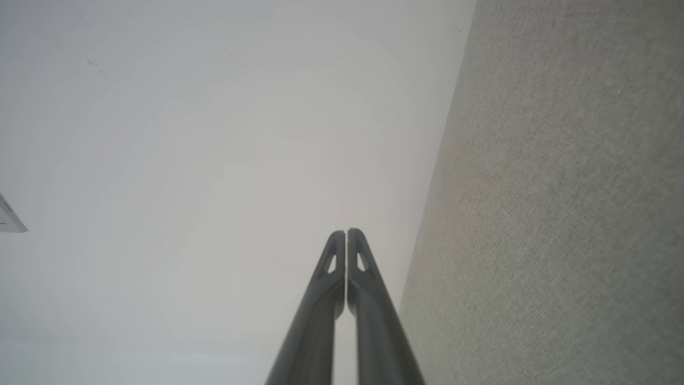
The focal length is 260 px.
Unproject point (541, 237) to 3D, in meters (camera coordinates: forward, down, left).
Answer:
(0.181, 0.032, -0.139)

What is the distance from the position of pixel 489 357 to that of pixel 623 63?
0.808 ft

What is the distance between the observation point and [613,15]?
0.433 feet

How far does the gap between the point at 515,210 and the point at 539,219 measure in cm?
2.8

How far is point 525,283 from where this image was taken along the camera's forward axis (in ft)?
0.64

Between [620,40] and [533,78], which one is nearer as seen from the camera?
[620,40]

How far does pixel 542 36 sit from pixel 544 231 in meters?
0.14

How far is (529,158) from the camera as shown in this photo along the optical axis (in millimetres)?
198

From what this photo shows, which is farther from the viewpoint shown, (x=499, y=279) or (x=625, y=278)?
(x=499, y=279)

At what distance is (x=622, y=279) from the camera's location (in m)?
0.13

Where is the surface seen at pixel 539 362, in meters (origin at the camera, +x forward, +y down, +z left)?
(0.179, 0.120, -0.138)

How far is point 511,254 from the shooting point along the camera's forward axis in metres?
0.21

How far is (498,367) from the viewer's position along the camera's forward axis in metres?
0.22

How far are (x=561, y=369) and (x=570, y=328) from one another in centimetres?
3.0

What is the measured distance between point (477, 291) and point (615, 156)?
177mm

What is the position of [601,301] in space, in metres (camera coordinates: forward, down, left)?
(0.137, 0.060, -0.141)

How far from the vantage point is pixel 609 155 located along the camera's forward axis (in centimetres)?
13.5

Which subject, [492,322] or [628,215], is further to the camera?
[492,322]

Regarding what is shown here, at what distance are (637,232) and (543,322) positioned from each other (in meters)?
0.09

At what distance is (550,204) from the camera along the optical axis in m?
0.17

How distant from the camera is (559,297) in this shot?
0.541 ft
